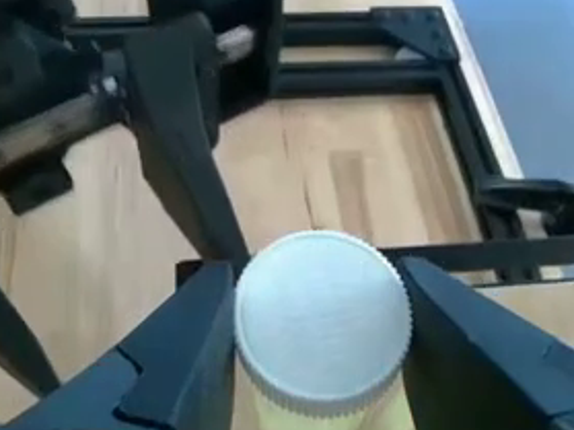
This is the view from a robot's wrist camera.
nearer the camera, the surface at (451,383) or the surface at (480,175):
surface at (451,383)
camera range to the surface at (540,270) (cm):
27.6
the surface at (62,377) observed depth (cm):
37.7
less depth (the surface at (527,60) vs the surface at (500,334)):
surface at (500,334)
viewer distance to the surface at (533,9) (cm):
197.1
distance between the surface at (527,60) and the surface at (540,270) (cm):
172.7
est. distance the surface at (451,383) to the surface at (500,334) (cm):
0.8
est. distance the surface at (62,377) to the surface at (533,9) (cm):
194.3
